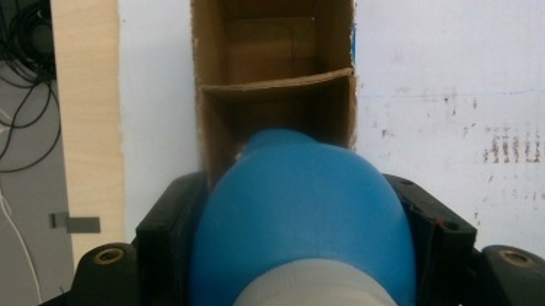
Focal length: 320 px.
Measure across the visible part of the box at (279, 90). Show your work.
True size ≈ 9.6 cm
Edges: (197, 92), (353, 89)
Size in pixels = √((353 - 197)² + (92 - 89)²) = 156 px
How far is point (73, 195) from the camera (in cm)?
40.3
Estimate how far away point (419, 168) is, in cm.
35.7
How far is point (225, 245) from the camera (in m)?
0.07
